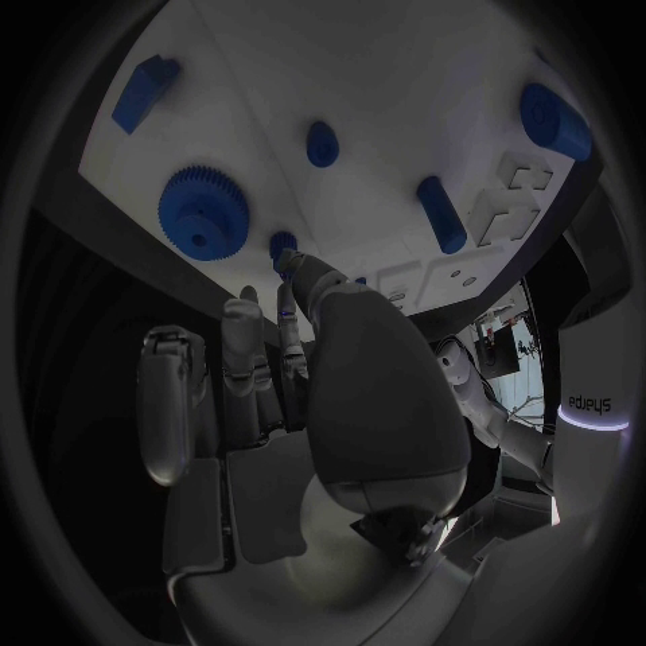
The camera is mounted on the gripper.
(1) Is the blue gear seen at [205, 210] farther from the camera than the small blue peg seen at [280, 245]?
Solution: No.
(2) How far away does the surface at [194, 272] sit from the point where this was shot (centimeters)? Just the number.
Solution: 14.8
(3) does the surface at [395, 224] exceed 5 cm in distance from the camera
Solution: Yes.
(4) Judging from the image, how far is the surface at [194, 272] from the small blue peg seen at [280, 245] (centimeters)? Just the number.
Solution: 9.5
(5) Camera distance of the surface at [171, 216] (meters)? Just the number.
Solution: 0.083
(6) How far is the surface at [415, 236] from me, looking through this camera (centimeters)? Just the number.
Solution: 14.6
